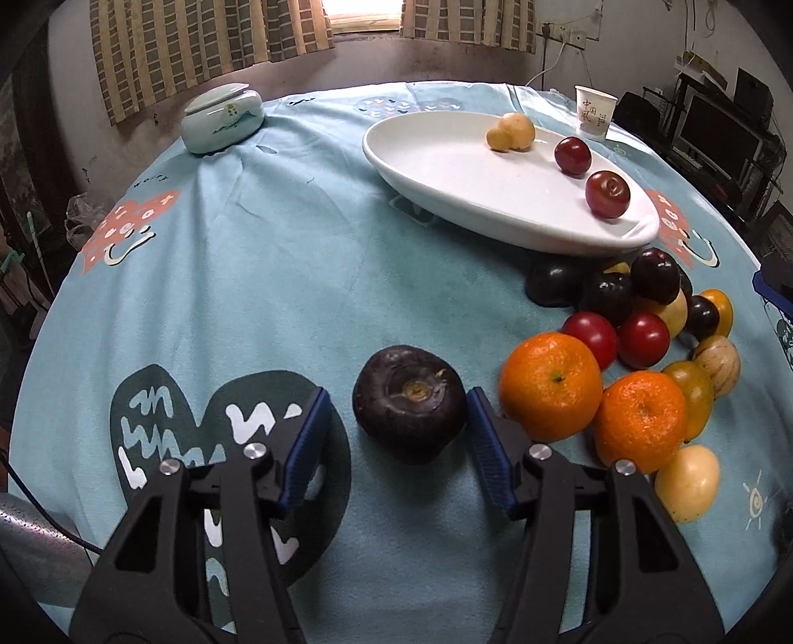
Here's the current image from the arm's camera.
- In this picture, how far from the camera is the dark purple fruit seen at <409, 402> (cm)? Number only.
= 10.8
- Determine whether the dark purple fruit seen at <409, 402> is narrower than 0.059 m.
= yes
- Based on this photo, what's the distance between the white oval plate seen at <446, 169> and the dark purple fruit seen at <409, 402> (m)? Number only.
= 0.211
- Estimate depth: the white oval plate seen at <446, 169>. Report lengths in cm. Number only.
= 24.2
